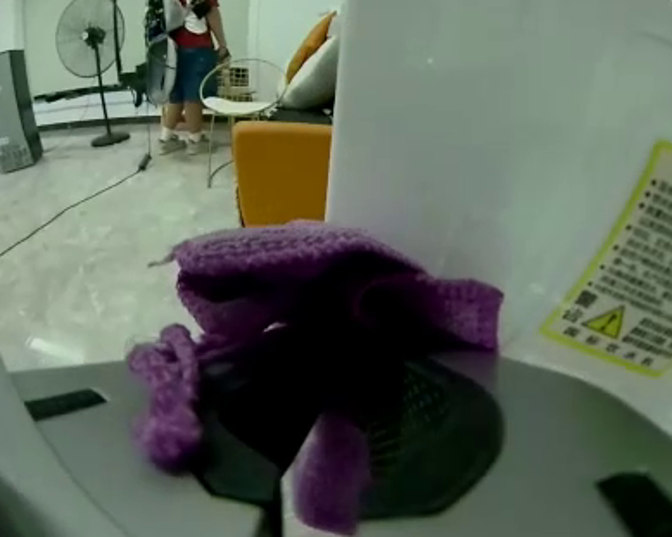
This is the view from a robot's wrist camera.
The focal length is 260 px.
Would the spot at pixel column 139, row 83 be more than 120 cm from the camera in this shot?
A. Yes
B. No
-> A.
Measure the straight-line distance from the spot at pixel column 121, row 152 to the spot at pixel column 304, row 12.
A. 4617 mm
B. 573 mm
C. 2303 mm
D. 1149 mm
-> C.
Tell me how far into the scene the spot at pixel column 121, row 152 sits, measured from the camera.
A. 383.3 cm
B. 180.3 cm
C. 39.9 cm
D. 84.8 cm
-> B.
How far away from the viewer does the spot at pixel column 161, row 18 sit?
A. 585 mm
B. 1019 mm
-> B.
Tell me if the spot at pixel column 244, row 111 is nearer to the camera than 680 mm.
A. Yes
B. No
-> B.
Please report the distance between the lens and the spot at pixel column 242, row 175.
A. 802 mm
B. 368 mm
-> A.
